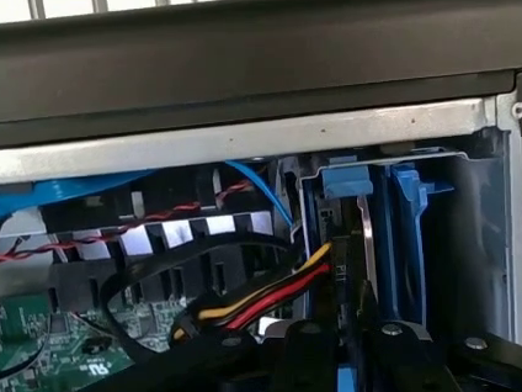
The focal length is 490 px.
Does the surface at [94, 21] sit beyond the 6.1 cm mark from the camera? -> Yes.
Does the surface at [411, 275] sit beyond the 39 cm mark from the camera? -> No.
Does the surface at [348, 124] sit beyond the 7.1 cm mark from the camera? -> Yes.
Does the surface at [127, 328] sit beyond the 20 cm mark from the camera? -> Yes.
